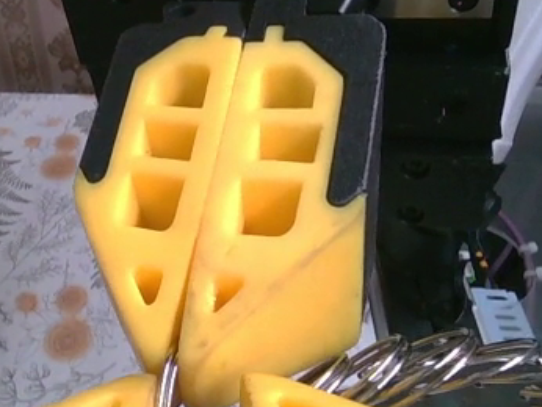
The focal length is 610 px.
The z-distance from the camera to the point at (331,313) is 4.0 in.
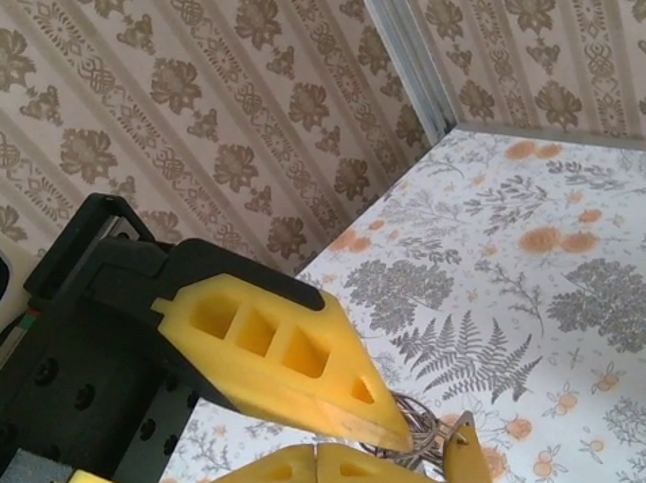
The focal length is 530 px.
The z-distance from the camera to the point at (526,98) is 29.2 in.
